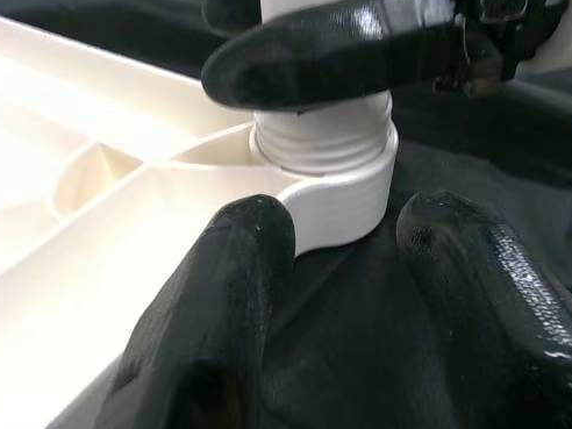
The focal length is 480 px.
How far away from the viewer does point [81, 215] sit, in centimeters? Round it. 14 centimeters
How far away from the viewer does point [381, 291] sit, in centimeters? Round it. 15 centimeters
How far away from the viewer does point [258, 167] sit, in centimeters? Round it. 16 centimeters
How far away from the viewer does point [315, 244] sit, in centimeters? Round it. 17 centimeters
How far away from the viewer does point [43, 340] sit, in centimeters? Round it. 14 centimeters
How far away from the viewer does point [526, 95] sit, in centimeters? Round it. 21 centimeters
